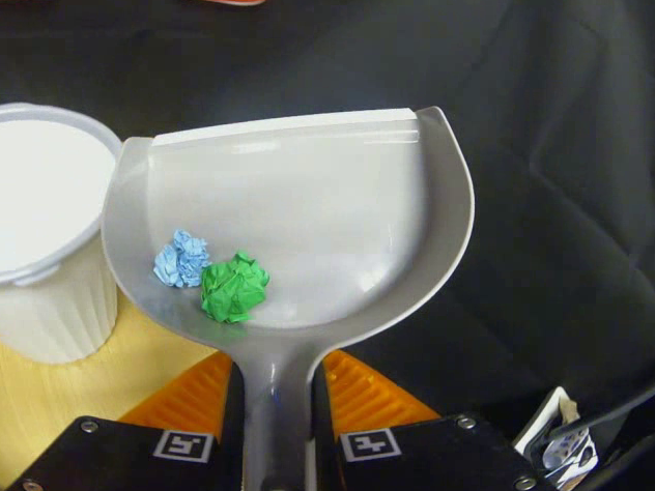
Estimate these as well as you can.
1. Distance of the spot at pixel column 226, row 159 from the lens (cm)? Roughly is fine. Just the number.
17
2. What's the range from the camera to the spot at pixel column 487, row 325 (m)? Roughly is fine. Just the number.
0.60
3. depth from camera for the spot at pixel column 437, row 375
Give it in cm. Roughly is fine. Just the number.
67
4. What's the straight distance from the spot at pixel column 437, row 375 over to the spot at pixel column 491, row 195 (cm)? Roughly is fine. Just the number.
45
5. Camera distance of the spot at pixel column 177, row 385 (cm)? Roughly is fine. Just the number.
10
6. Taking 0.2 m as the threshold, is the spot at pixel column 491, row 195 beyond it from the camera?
yes
